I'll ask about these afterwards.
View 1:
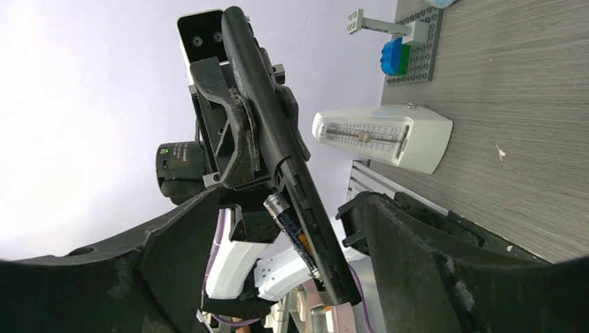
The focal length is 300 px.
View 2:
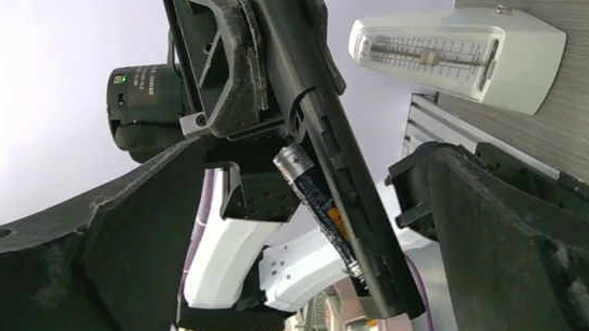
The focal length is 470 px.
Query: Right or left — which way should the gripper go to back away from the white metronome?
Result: left
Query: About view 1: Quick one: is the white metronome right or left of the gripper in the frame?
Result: right
